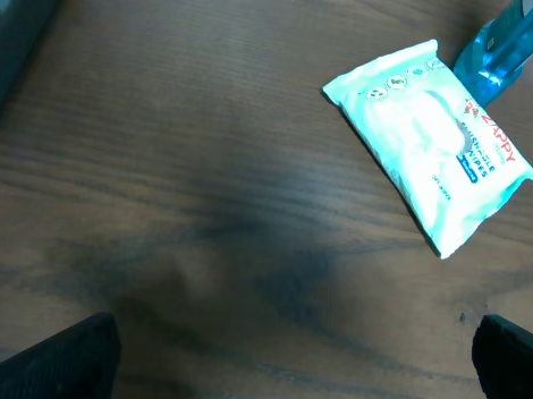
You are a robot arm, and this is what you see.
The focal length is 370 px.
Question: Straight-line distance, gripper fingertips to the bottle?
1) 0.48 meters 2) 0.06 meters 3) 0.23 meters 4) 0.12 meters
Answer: 3)

